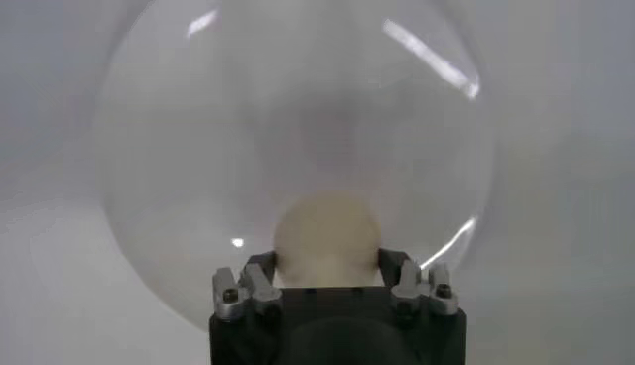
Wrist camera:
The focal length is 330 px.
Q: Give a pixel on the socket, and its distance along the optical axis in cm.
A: I can't answer that: there isn't a socket in the photo.
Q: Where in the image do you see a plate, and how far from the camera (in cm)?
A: x=179, y=149, 26.3 cm
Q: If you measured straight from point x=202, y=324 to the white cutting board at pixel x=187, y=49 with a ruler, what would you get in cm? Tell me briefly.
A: The camera can't see the white cutting board from here.
